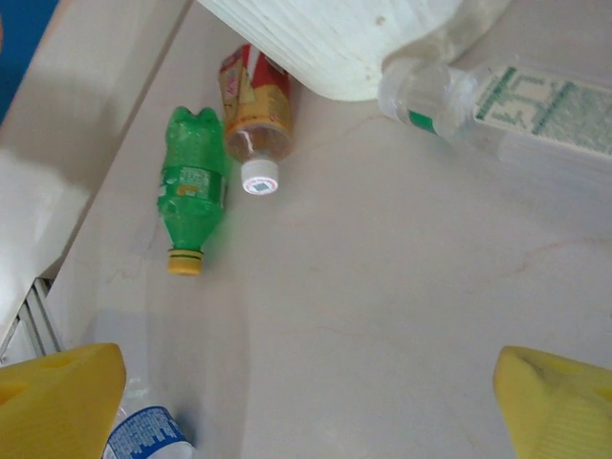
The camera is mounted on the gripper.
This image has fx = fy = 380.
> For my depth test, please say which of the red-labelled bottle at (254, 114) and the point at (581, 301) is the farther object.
The farther one is the red-labelled bottle at (254, 114).
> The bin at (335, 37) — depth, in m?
About 0.234 metres from the camera.
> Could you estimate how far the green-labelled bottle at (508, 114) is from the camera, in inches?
Somewhere near 7.0 inches.
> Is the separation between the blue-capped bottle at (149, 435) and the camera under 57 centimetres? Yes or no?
yes
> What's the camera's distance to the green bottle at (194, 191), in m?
Somewhere near 0.339 metres.
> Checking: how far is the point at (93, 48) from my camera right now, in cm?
Its depth is about 54.6 centimetres.
